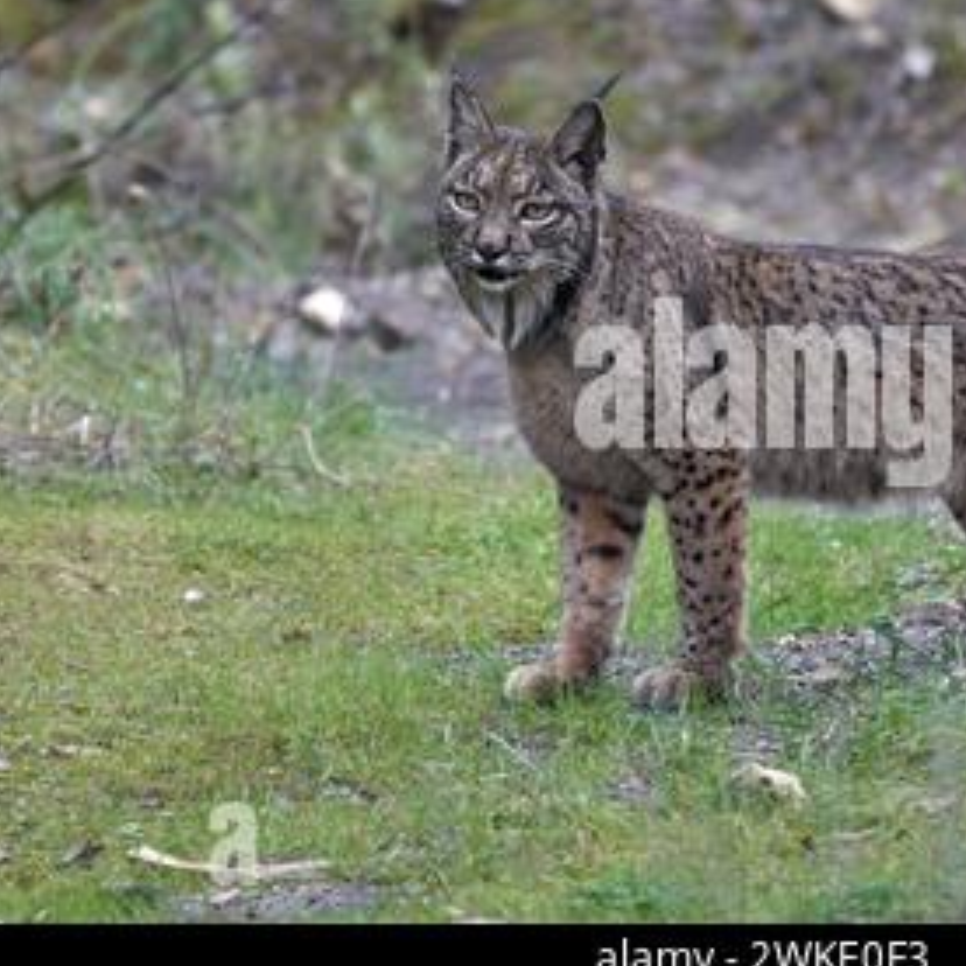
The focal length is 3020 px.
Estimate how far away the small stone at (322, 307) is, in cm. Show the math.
Opposite edges: (301, 297), (348, 327)
Physical size ~ 24.5 cm
Size in the image = sqrt((348 - 301)**2 + (327 - 297)**2) = 56 px
Depth = focal length * physical size / size in the image = 3020 * 24.5 / 56 = 1321.2 cm
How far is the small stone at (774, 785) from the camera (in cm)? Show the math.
Opposite edges: (732, 771), (807, 794)
Physical size ~ 17.8 cm
Size in the image = sqrt((807 - 732)**2 + (794 - 771)**2) = 78 px
Depth = focal length * physical size / size in the image = 3020 * 17.8 / 78 = 689.2 cm
